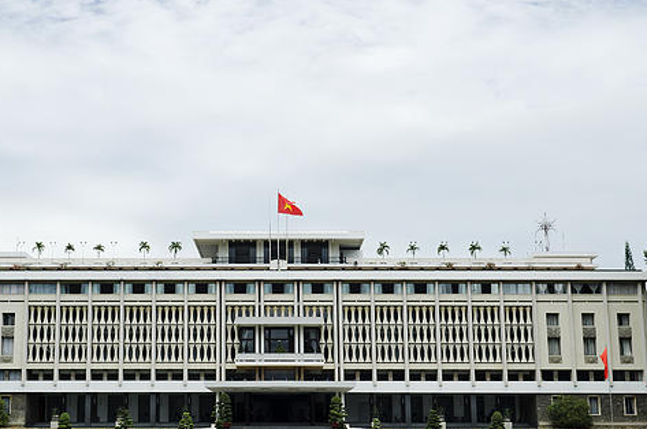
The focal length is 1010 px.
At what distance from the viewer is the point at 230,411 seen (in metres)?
78.0

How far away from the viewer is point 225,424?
73641mm

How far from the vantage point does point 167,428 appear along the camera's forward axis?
7853cm

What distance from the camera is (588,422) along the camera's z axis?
262 ft

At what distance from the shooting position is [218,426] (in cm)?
6995
